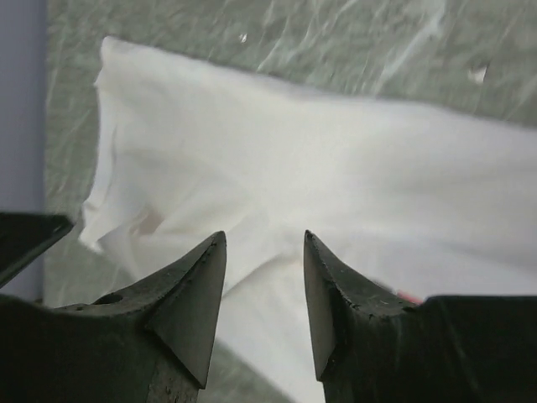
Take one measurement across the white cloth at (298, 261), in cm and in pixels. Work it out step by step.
True size ≈ 24.9 cm
Edge pixels: (273, 383), (334, 95)
Size in pixels = sqrt((334 - 273)^2 + (383 - 95)^2) = 294 px
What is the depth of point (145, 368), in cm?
6.2
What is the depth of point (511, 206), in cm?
18.9
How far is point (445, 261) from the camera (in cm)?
20.9
